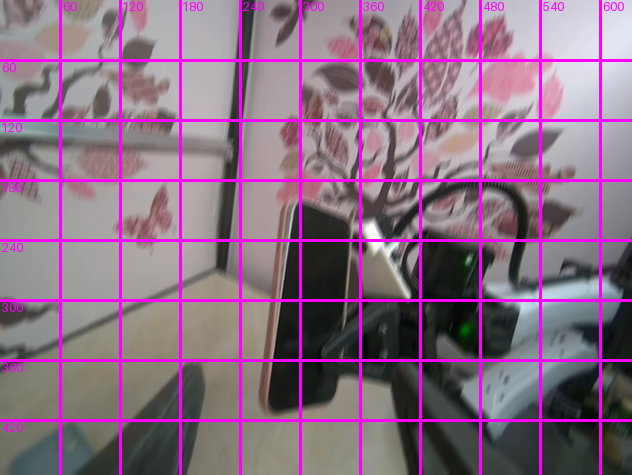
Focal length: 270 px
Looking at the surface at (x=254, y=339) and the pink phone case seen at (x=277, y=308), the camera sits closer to the pink phone case seen at (x=277, y=308).
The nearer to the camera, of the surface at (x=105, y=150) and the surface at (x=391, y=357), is the surface at (x=391, y=357).
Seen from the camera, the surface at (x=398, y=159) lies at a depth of 70.6 cm.
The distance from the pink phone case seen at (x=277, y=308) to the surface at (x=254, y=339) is 54.3 cm.
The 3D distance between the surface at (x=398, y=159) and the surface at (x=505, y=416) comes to 52.3 cm.
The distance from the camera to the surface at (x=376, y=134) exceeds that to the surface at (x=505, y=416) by 29.4 cm.
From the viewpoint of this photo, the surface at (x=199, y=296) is 78.9 cm away.
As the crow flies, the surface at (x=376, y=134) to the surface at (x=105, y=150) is 65.9 cm.
